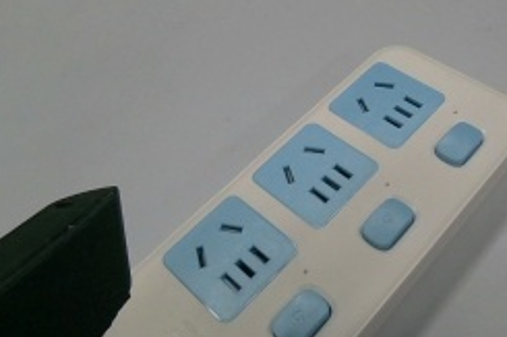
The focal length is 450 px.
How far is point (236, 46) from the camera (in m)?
0.244
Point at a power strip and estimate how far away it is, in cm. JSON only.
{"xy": [272, 284], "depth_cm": 14.1}
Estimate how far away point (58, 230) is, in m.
0.073
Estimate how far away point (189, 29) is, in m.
0.255
